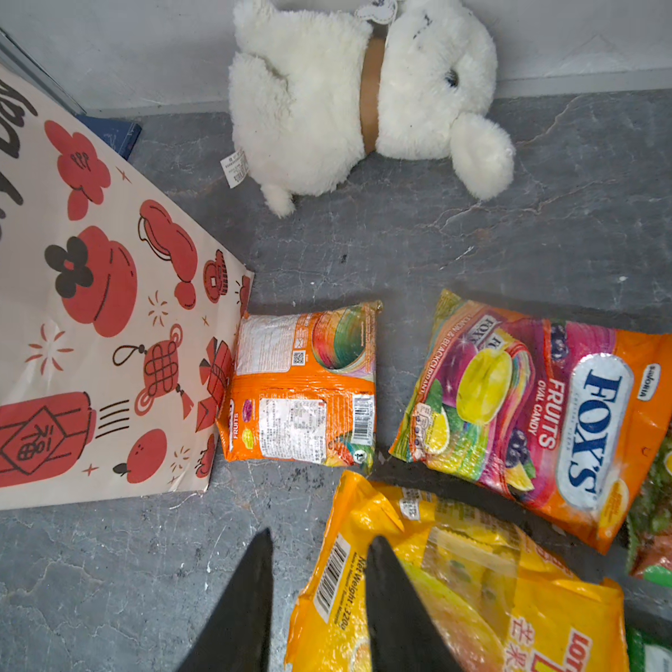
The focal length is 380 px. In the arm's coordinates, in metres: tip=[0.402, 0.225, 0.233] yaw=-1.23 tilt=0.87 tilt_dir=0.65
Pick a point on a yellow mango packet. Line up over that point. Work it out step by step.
Yellow mango packet: at (516, 612)
Going straight down, the gripper lands at: (404, 509)
Error right in the image ≈ 0.058 m
Error up in the image ≈ -0.047 m
Image right, in the arm's axes = (cos(yaw), sin(yaw)) = (cos(-1.23), sin(-1.23)) = (0.334, -0.942)
Image up, in the arm's axes = (-sin(yaw), cos(yaw)) = (0.942, 0.334)
Move = error right × image right + error up × image up = 0.058 × (0.334, -0.942) + (-0.047) × (0.942, 0.334) = (-0.025, -0.070) m
Goal = tip + move = (0.402, 0.225) + (-0.025, -0.070) = (0.377, 0.155) m
Length of the move = √((-0.025)² + (-0.070)²) = 0.074 m
Lined up to begin with (within 0.02 m)? 0.074 ≥ 0.02, so no
